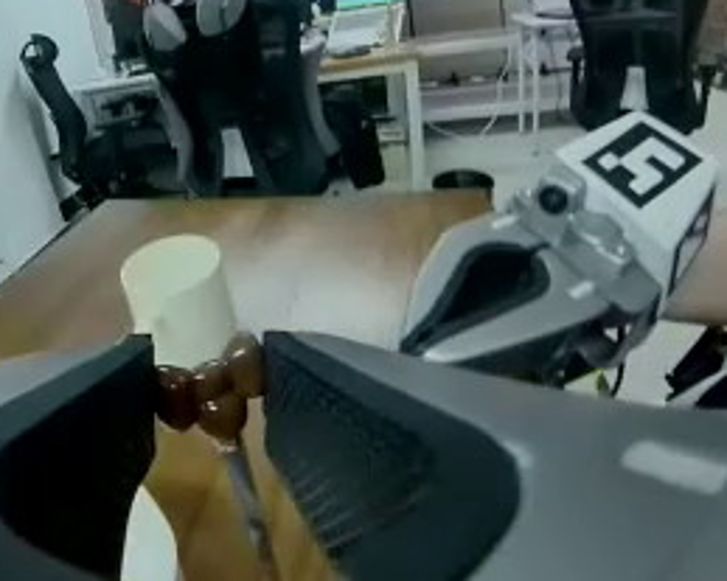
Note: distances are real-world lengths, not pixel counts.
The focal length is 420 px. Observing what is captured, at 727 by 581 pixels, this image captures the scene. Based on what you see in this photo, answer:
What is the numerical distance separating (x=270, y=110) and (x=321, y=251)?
0.829 m

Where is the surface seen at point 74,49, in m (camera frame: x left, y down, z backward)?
(1.667, -1.354, -1.807)

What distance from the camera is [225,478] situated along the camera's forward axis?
11.06 inches

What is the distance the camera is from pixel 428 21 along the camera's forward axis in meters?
3.432

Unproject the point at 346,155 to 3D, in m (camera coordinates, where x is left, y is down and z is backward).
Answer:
(0.043, -0.440, -1.390)

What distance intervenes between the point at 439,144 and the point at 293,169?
1603mm

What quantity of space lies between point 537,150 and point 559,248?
2.496m

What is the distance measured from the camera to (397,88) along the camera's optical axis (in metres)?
2.282

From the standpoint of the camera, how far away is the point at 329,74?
4.858 ft

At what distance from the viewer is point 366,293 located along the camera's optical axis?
1.413 feet

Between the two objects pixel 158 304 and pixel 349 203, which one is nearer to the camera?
pixel 158 304

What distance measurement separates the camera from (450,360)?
0.203 meters

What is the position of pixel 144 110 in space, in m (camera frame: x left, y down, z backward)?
(1.192, -0.957, -1.984)

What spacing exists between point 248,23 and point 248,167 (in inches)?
17.11

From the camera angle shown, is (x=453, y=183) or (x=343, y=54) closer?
(x=343, y=54)

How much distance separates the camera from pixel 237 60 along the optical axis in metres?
0.995

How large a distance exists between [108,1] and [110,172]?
134.5cm

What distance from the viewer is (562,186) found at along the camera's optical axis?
23.0 centimetres

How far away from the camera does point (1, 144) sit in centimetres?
131.6

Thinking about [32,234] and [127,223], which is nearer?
[127,223]

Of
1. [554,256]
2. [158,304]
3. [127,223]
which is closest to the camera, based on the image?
[554,256]

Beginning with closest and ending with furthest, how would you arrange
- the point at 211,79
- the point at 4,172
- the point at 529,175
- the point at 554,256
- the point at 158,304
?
the point at 554,256
the point at 158,304
the point at 211,79
the point at 4,172
the point at 529,175

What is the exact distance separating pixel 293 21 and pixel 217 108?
36.0cm
